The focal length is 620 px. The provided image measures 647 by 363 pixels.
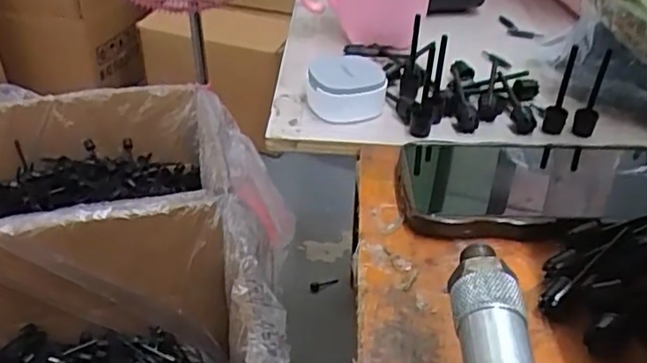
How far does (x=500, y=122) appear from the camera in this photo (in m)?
0.44

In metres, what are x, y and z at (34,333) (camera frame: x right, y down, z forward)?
(-0.378, 0.199, 0.815)

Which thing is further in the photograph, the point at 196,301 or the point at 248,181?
the point at 248,181

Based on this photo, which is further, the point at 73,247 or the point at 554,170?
the point at 73,247

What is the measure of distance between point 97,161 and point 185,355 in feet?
1.16

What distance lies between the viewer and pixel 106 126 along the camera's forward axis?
3.462 feet

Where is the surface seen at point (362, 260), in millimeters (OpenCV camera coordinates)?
(20, 41, 324)

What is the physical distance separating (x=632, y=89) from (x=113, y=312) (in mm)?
679

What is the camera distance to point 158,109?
1040 millimetres

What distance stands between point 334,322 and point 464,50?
0.73m

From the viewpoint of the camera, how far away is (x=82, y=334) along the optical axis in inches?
32.65

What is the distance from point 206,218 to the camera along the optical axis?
2.547 feet

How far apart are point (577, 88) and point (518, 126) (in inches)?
2.66

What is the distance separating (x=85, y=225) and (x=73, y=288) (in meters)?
0.10

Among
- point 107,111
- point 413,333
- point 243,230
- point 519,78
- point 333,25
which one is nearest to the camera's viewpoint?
point 413,333

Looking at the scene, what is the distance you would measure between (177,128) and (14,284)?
378 millimetres

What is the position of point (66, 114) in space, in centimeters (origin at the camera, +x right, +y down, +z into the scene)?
(-43.0, -11.3, 104.1)

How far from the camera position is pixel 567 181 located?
1.570 feet

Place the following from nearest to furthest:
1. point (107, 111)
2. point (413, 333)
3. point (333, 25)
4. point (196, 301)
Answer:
1. point (413, 333)
2. point (333, 25)
3. point (196, 301)
4. point (107, 111)

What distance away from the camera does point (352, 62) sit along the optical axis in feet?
1.49

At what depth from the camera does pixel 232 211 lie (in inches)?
29.84

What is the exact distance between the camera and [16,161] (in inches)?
40.43
